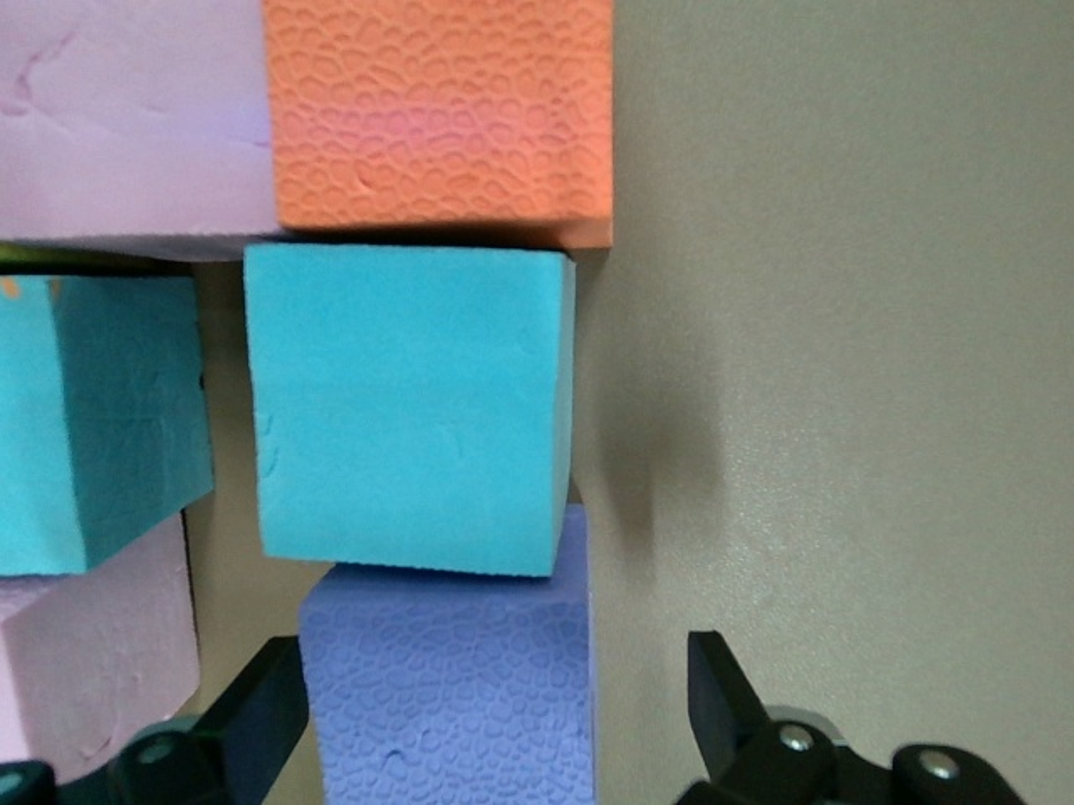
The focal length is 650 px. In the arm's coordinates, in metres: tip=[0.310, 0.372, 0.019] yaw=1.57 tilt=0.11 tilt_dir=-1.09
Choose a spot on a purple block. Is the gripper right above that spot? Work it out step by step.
Purple block: at (448, 680)
Going straight down, the gripper lands at: (498, 641)
Gap right in the picture ≈ -0.004 m
Gap up in the picture ≈ 0.012 m (measured in the arm's xy plane; from this camera angle, the point appears below the landing spot)
Picture right, in the arm's axes = (cos(yaw), sin(yaw)) = (cos(1.57), sin(1.57)) = (0.001, 1.000)
Picture up, in the arm's axes = (-sin(yaw), cos(yaw)) = (-1.000, 0.001)
Move = gap right × picture right + gap up × picture up = -0.004 × (0.001, 1.000) + 0.012 × (-1.000, 0.001) = (-0.012, -0.004) m
Target = tip + move = (0.310, 0.372) + (-0.012, -0.004) = (0.298, 0.368) m
Distance to move = √((-0.012)² + (-0.004)²) = 0.013 m
Lined up (within 0.02 m)? 0.013 < 0.02, so yes
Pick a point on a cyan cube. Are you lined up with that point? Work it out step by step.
Cyan cube: at (411, 369)
Going straight down, the gripper lands at: (498, 641)
Gap right in the picture ≈ -0.008 m
Gap up in the picture ≈ 0.073 m
Picture right, in the arm's axes = (cos(yaw), sin(yaw)) = (cos(1.57), sin(1.57)) = (0.001, 1.000)
Picture up, in the arm's axes = (-sin(yaw), cos(yaw)) = (-1.000, 0.001)
Move = gap right × picture right + gap up × picture up = -0.008 × (0.001, 1.000) + 0.073 × (-1.000, 0.001) = (-0.073, -0.008) m
Target = tip + move = (0.310, 0.372) + (-0.073, -0.008) = (0.237, 0.364) m
Distance to move = √((-0.073)² + (-0.008)²) = 0.073 m
Lined up (within 0.02 m)? 0.073 ≥ 0.02, so no
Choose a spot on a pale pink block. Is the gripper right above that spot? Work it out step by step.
Pale pink block: at (98, 646)
Going straight down, the gripper lands at: (498, 641)
Gap right in the picture ≈ -0.096 m
Gap up in the picture ≈ 0.004 m
Picture right, in the arm's axes = (cos(yaw), sin(yaw)) = (cos(1.57), sin(1.57)) = (0.001, 1.000)
Picture up, in the arm's axes = (-sin(yaw), cos(yaw)) = (-1.000, 0.001)
Move = gap right × picture right + gap up × picture up = -0.096 × (0.001, 1.000) + 0.004 × (-1.000, 0.001) = (-0.004, -0.096) m
Target = tip + move = (0.310, 0.372) + (-0.004, -0.096) = (0.306, 0.276) m
Distance to move = √((-0.004)² + (-0.096)²) = 0.096 m
Lined up (within 0.02 m)? 0.096 ≥ 0.02, so no
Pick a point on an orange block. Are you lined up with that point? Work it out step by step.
Orange block: at (430, 116)
Going straight down, the gripper lands at: (498, 641)
Gap right in the picture ≈ -0.003 m
Gap up in the picture ≈ 0.116 m
Picture right, in the arm's axes = (cos(yaw), sin(yaw)) = (cos(1.57), sin(1.57)) = (0.001, 1.000)
Picture up, in the arm's axes = (-sin(yaw), cos(yaw)) = (-1.000, 0.001)
Move = gap right × picture right + gap up × picture up = -0.003 × (0.001, 1.000) + 0.116 × (-1.000, 0.001) = (-0.116, -0.003) m
Target = tip + move = (0.310, 0.372) + (-0.116, -0.003) = (0.194, 0.369) m
Distance to move = √((-0.116)² + (-0.003)²) = 0.116 m
Lined up (within 0.02 m)? 0.116 ≥ 0.02, so no
